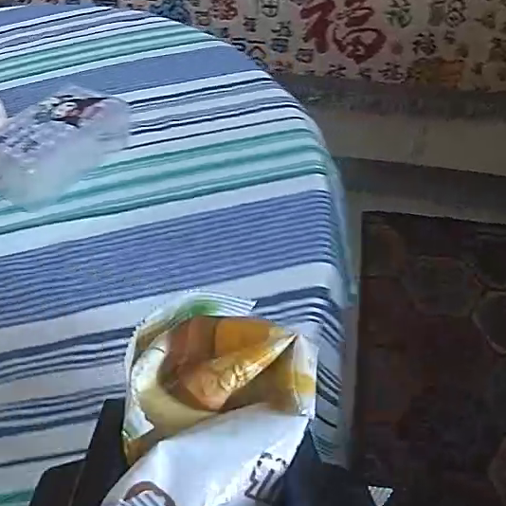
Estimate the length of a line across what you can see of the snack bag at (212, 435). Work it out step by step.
True span ≈ 3.1 cm
Opposite edges: (124, 421), (296, 449)
Apparent span = √((296 - 124)² + (449 - 421)²) = 174 px
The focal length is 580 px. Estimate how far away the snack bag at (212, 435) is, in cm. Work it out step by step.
Distance from the camera = focal length × true span / apparent span = 580 × 3.1 / 174 = 10.3 cm
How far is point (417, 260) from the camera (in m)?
0.866
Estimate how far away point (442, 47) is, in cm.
70.3
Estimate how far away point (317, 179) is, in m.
0.335
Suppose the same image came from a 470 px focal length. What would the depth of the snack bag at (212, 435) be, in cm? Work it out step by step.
Distance from the camera = focal length × true span / apparent span = 470 × 3.1 / 174 = 8.4 cm
